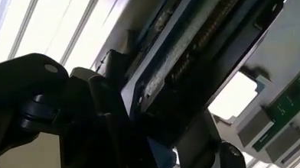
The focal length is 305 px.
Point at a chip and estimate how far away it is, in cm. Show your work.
Position in the image: (234, 97)
Endpoints: (218, 116), (250, 79)
Size in pixels = √((250 − 218)² + (116 − 79)²) = 49 px
Actual size ≈ 4.2 cm
Distance from the camera = focal length × actual size ÷ size in pixels = 305 × 4.2 ÷ 49 = 26.1 cm
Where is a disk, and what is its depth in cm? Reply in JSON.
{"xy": [204, 27], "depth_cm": 10.9}
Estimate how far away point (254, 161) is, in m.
0.319
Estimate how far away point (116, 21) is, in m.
0.243
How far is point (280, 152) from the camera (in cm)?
28.1
